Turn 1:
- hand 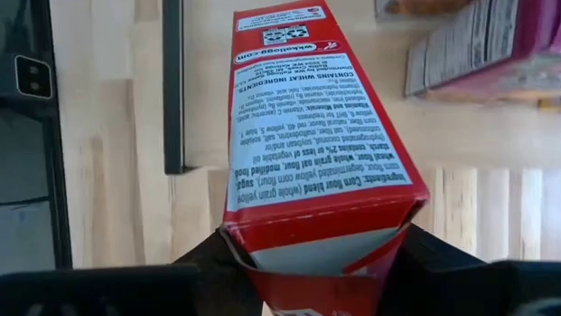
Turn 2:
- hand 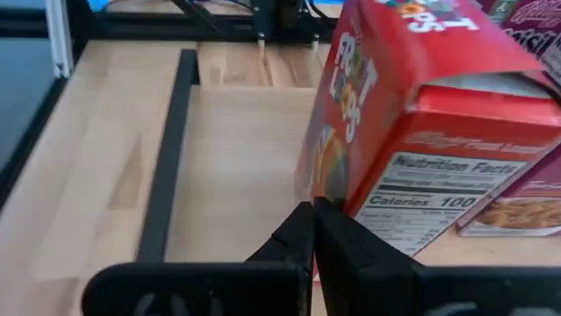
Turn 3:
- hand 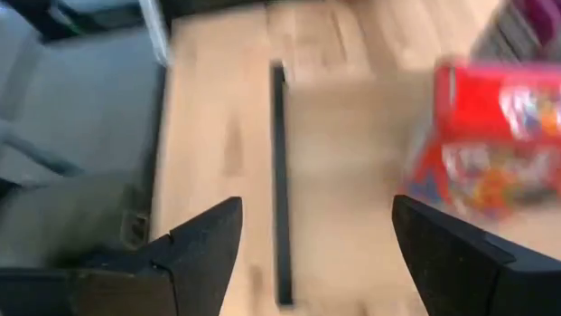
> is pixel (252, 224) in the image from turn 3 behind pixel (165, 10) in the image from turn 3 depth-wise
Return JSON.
{"estimate": false}
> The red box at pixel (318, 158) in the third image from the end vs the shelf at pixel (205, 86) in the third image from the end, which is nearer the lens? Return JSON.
{"estimate": "red box"}
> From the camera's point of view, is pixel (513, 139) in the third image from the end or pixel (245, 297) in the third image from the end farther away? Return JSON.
{"estimate": "pixel (513, 139) in the third image from the end"}
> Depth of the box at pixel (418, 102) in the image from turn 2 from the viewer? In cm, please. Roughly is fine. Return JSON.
{"estimate_cm": 7}
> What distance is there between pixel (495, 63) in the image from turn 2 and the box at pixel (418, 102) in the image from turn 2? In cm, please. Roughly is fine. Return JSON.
{"estimate_cm": 2}
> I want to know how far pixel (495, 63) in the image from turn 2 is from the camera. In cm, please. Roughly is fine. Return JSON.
{"estimate_cm": 7}
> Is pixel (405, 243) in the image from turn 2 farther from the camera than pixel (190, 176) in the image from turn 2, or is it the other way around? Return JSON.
{"estimate": "pixel (190, 176) in the image from turn 2"}
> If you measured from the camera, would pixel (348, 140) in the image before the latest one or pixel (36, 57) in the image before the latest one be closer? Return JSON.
{"estimate": "pixel (348, 140) in the image before the latest one"}
